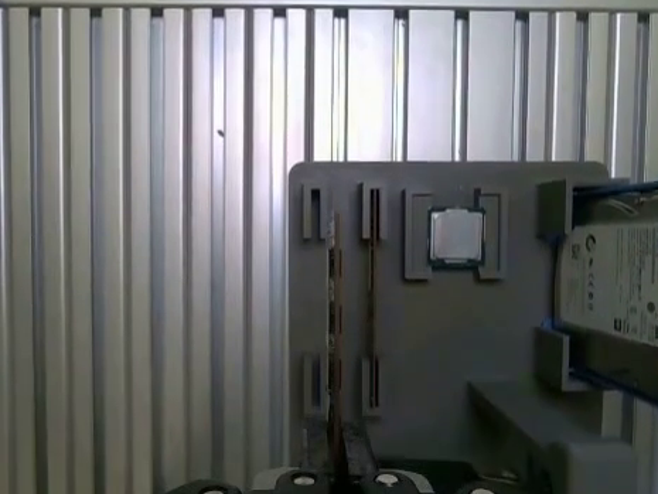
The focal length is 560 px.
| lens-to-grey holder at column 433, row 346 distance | 36.7 centimeters |
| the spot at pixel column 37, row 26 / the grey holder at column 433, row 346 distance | 33.4 centimeters |
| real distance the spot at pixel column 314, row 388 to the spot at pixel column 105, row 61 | 25.0 centimeters |
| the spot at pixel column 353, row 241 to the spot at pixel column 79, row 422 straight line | 21.9 centimeters |
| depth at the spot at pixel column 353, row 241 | 36.0 centimeters |
